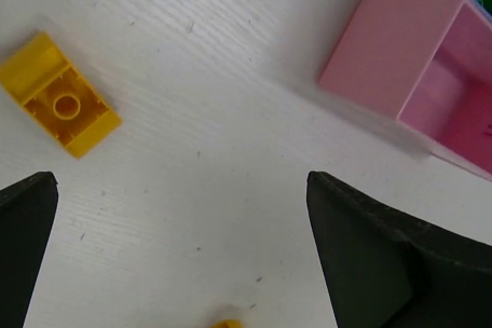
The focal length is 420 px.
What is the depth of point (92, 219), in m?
0.26
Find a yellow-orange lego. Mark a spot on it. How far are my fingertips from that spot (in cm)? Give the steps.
Where the fingertips would meet: pixel (178, 181), depth ≈ 14.9 cm
Yellow-orange lego: pixel (39, 78), depth ≈ 19.7 cm
Ahead = object depth - fingertip depth = 19.7 - 14.9 = 4.8 cm
Right of the fingertips ≈ -6.7 cm
Down from the fingertips ≈ -4.3 cm
Distance = sqrt(ahead^2 + right^2 + down^2) = sqrt(4.8^2 + (-6.7)^2 + (-4.3)^2) = 9.3 cm
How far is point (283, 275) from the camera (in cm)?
34.8
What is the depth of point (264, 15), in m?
0.26
